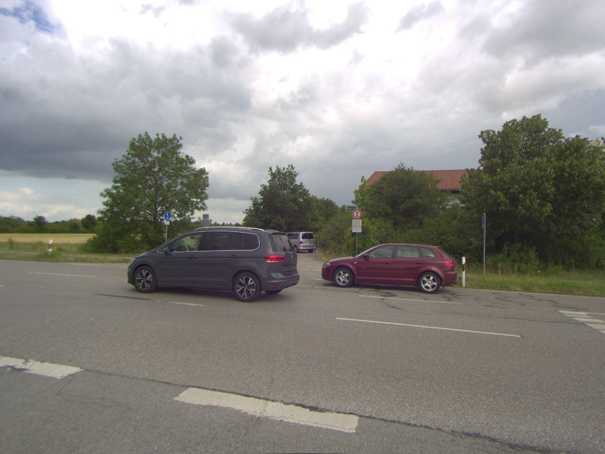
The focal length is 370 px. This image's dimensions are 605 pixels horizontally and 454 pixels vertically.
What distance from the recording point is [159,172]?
2873cm

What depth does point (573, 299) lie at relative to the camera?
9795mm

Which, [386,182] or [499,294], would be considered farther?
[386,182]

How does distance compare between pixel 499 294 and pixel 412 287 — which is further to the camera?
pixel 412 287

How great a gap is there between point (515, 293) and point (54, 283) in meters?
13.0

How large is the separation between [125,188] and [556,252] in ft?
94.3

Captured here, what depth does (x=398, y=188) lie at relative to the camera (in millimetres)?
28124

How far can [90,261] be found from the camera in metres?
17.2

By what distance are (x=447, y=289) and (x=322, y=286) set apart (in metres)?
3.79

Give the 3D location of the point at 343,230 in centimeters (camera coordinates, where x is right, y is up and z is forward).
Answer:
(314, -25, 2859)

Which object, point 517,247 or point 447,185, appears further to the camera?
point 447,185

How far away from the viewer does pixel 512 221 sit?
772 inches

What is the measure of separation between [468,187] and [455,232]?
5.70 metres

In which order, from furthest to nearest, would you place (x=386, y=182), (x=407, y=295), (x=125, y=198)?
1. (x=386, y=182)
2. (x=125, y=198)
3. (x=407, y=295)

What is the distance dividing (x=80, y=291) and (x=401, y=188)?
24343 mm

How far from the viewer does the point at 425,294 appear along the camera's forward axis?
10034mm

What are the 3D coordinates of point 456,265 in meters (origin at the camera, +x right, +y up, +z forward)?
(4.43, -1.06, 10.63)

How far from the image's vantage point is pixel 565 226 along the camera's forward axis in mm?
19201

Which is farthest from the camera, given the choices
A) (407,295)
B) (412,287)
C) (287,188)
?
(287,188)

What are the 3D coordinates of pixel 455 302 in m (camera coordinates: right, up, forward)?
(3.69, -1.74, 8.94)

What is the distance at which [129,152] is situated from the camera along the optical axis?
27626 mm

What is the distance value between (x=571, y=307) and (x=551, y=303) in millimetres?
466

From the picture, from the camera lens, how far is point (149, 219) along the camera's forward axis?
2702 centimetres
